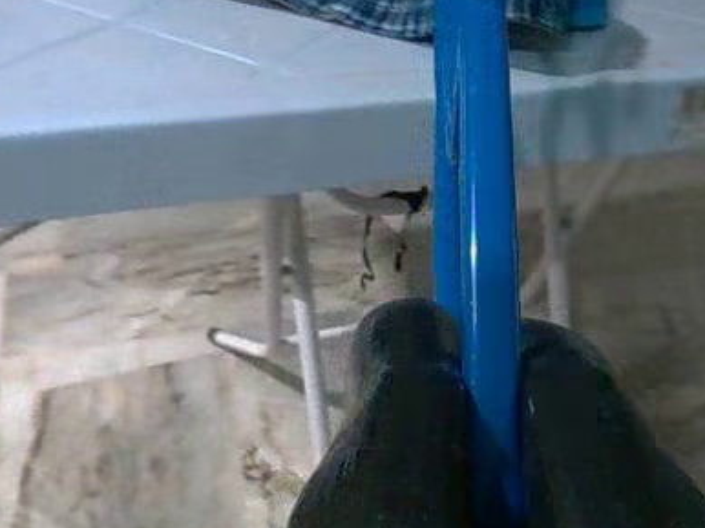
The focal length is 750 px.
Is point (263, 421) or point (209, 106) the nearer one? Point (209, 106).
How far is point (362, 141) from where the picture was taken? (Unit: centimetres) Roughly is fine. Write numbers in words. Thirty-four centimetres.
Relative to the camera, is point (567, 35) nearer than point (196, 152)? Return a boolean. False
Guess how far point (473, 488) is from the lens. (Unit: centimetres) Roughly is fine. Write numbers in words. Seven centimetres.
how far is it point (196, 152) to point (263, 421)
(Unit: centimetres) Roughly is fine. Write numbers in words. Eighty-five centimetres.
